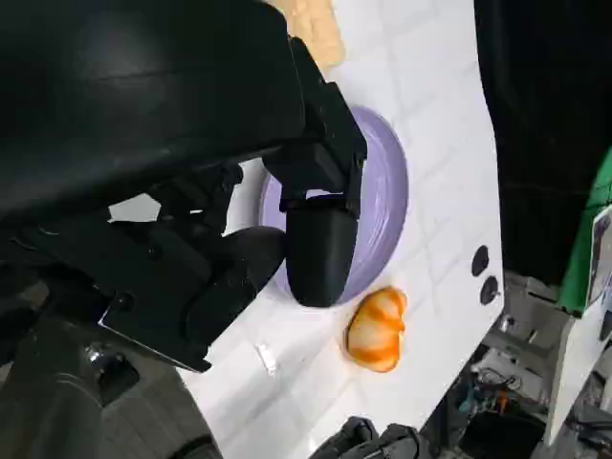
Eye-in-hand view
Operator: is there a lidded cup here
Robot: No.
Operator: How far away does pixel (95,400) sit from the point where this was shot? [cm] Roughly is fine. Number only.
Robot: 45
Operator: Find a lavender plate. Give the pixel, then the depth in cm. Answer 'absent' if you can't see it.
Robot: (388,206), 42 cm
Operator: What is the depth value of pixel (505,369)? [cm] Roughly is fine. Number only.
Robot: 232
